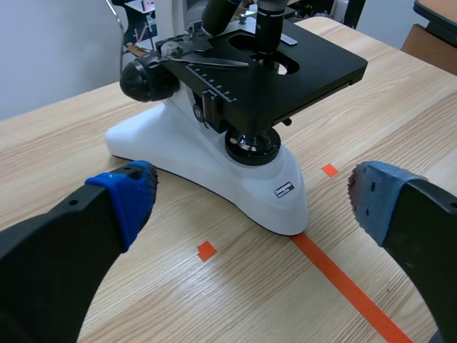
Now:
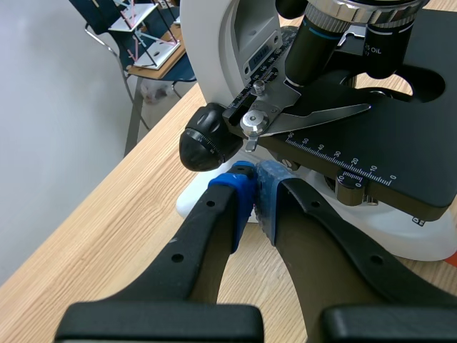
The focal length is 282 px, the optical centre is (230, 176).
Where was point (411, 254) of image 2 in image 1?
[266, 219]
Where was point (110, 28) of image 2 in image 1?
[126, 3]
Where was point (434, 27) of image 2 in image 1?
[312, 43]
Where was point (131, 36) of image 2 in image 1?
[143, 19]
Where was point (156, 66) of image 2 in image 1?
hidden
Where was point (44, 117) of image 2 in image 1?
[28, 51]
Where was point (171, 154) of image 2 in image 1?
[125, 104]
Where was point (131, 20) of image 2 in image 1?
[147, 5]
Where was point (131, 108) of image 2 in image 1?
hidden
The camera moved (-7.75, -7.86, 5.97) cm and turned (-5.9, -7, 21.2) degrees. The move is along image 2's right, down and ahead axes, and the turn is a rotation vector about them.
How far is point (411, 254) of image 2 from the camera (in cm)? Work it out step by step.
Match in image 1: (266, 219)
Lens distortion: small
Without the rotation = (266, 219) rotated by (5.9, 7, -21.2) degrees = (309, 168)
Parallax in x = 309 − 411 = -102 px
Pixels from centre = 309 − 230 = 79 px
Depth = (focal length × move right − pixels from centre × move ahead) ÷ parallax = (282 × (-7.75) − 79 × 5.97) ÷ (-102) = (-2185.5 − 471.63) ÷ (-102) = -2657.13 ÷ (-102) = 26.1 cm
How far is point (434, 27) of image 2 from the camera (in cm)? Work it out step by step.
Match in image 1: (312, 43)
Lens distortion: small
Without the rotation = (312, 43) rotated by (5.9, 7, -21.2) degrees = (291, -29)
Parallax in x = 291 − 434 = -143 px
Pixels from centre = 291 − 230 = 61 px
Depth = (focal length × move right − pixels from centre × move ahead) ÷ parallax = (282 × (-7.75) − 61 × 5.97) ÷ (-143) = (-2185.5 − 364.17) ÷ (-143) = -2549.67 ÷ (-143) = 17.8 cm
